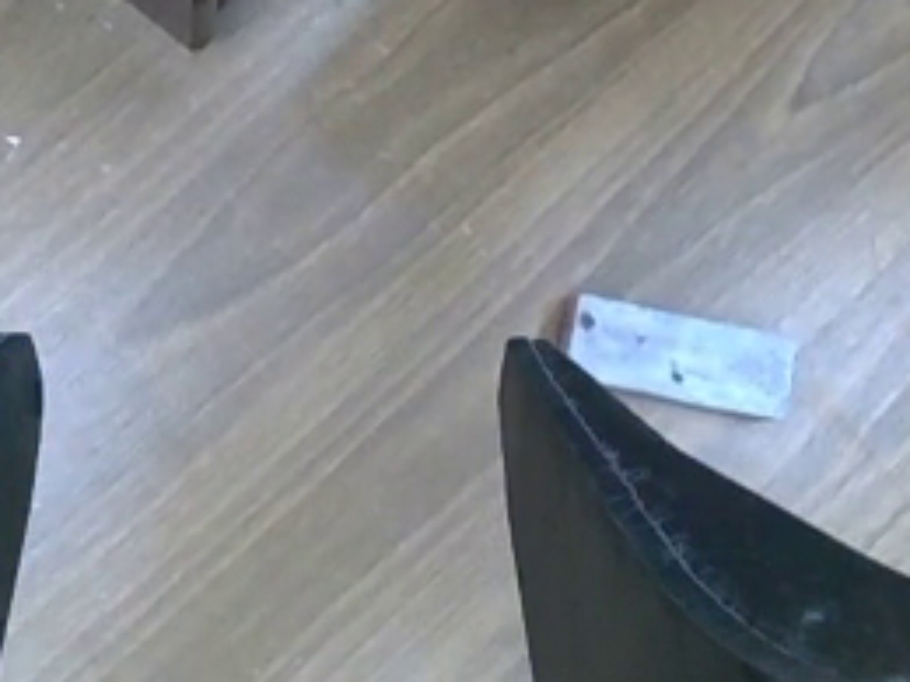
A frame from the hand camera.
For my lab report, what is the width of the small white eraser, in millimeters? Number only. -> 21
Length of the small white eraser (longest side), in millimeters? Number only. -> 60
